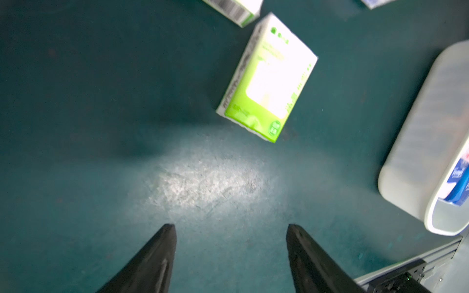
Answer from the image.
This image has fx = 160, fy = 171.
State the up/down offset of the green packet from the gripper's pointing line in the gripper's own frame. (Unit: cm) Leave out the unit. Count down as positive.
-7.3
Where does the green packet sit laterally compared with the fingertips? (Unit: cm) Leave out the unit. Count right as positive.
2.6
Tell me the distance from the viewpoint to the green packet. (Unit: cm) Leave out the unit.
11.9
